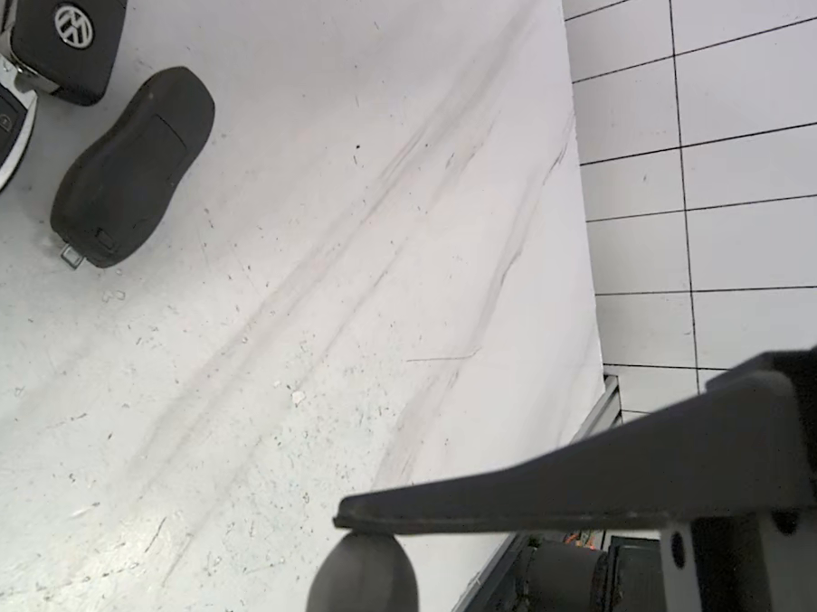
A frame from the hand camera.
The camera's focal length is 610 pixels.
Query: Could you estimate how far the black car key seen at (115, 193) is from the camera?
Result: 235mm
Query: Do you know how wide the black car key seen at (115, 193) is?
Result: 38mm
